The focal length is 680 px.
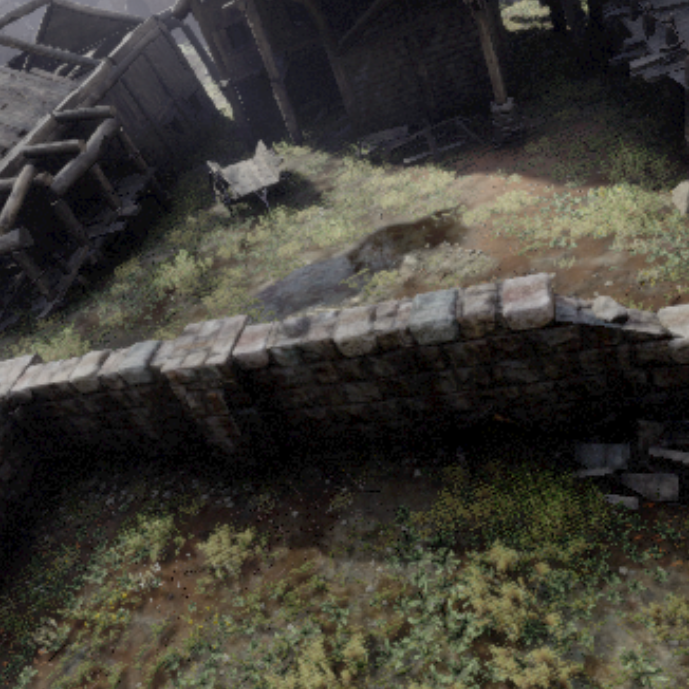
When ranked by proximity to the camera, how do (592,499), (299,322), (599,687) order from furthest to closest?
(299,322), (592,499), (599,687)

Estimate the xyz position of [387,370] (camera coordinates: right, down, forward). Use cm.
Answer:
(57, 38, 1053)

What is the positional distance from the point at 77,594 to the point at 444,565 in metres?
5.96

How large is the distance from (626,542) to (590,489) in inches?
28.3

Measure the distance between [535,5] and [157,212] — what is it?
62.7ft

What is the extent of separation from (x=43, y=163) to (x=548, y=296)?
19.3m

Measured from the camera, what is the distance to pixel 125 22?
96.6ft

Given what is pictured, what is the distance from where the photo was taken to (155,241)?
72.9 ft

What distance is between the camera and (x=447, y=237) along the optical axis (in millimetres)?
16983

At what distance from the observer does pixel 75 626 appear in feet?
33.5

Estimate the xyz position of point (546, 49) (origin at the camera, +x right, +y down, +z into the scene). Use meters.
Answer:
(7.19, -10.95, 26.23)

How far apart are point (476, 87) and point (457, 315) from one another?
16.1m

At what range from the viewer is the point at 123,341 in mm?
17226

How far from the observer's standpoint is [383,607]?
9280 millimetres

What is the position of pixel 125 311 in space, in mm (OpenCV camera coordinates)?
(-6109, -927, 17945)

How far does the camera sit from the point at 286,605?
9513mm

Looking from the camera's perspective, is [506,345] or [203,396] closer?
[506,345]

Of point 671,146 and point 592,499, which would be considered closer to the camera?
point 592,499

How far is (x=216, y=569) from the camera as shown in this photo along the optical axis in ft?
34.1

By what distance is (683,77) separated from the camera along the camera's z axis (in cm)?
1607

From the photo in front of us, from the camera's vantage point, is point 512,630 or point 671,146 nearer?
point 512,630

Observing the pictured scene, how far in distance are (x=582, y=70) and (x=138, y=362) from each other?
18.4m

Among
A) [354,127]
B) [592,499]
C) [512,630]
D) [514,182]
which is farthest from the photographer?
[354,127]
